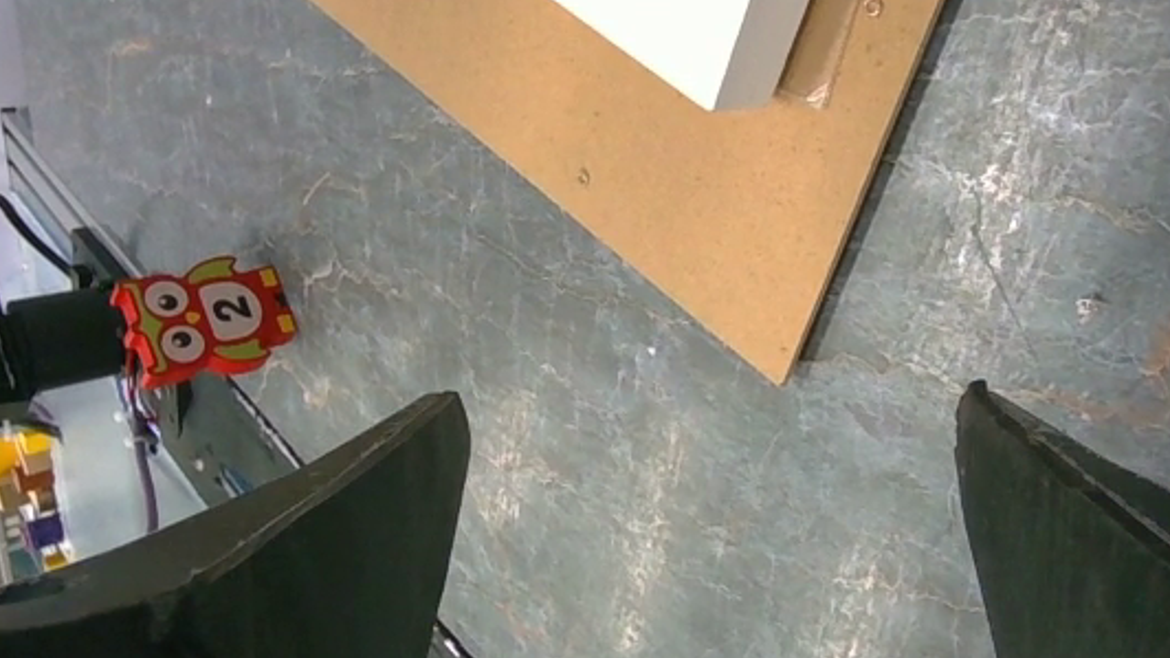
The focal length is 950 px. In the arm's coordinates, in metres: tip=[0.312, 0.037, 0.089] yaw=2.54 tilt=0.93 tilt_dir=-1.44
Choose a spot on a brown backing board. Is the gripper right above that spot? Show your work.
Brown backing board: at (720, 196)
Where the gripper would land: (964, 311)
Offset right in the image ≈ -0.070 m
Offset up in the image ≈ 0.019 m
Image right, in the arm's axes = (cos(yaw), sin(yaw)) = (cos(2.54), sin(2.54)) = (-0.824, 0.566)
Image up, in the arm's axes = (-sin(yaw), cos(yaw)) = (-0.566, -0.824)
Move = offset right × image right + offset up × image up = -0.070 × (-0.824, 0.566) + 0.019 × (-0.566, -0.824) = (0.047, -0.055) m
Goal = tip + move = (0.312, 0.037) + (0.047, -0.055) = (0.359, -0.018) m
Distance to move = √(0.047² + (-0.055)²) = 0.072 m
Lined up (within 0.02 m)? 0.072 ≥ 0.02, so no
